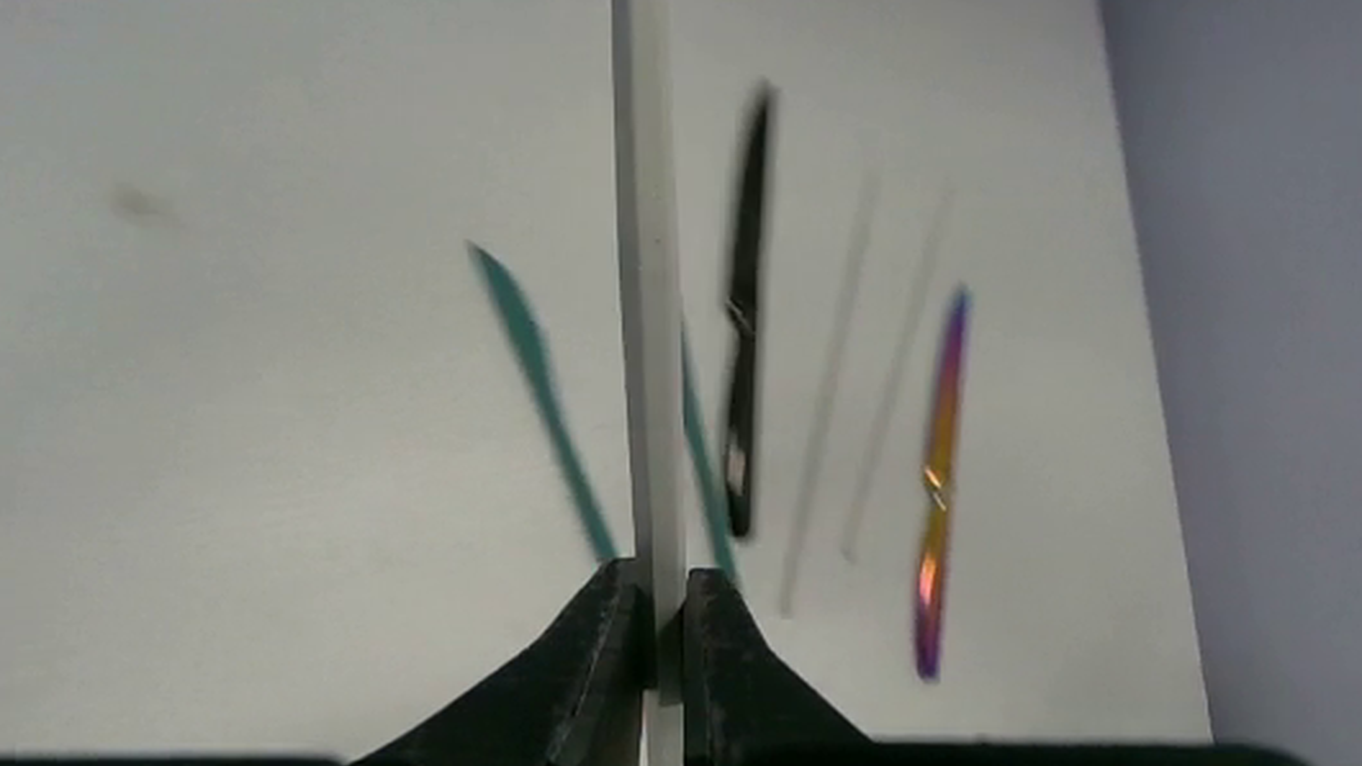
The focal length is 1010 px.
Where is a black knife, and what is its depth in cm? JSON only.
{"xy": [741, 440], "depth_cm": 44.9}
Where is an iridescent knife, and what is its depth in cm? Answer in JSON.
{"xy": [952, 358], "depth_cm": 55.1}
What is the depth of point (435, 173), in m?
0.366
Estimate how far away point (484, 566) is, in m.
0.367
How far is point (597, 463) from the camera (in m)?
0.400
